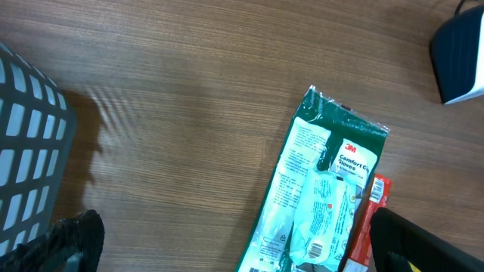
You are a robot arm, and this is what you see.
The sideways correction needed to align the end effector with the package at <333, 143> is 12.2 centimetres to the right.
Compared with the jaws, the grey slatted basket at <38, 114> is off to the left.
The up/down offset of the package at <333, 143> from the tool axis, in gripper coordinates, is 8.0 centimetres down.
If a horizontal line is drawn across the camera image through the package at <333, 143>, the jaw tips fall below it.
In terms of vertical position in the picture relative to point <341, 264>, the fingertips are further up.
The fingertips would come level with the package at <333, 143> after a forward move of 21.7 centimetres.
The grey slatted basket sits 20.4 centimetres from the camera.
